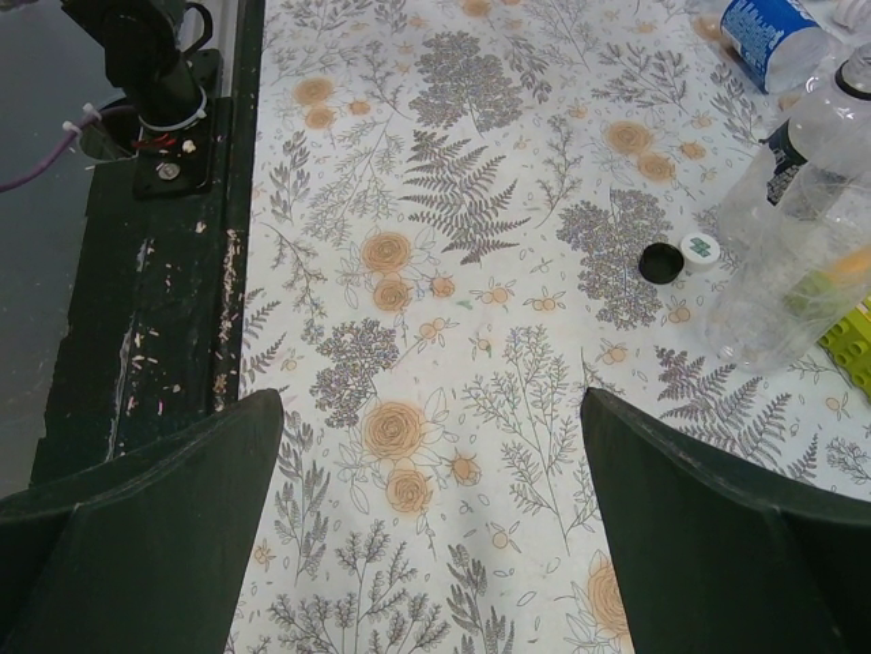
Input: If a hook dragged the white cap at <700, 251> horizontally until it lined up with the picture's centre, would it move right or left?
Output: left
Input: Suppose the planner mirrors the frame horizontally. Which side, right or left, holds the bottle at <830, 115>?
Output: left
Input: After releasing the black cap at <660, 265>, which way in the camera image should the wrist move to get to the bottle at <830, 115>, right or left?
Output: right
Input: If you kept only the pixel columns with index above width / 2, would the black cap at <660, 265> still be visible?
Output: yes
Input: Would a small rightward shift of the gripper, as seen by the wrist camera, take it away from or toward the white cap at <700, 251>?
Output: toward
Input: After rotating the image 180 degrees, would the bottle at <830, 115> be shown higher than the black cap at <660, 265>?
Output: no
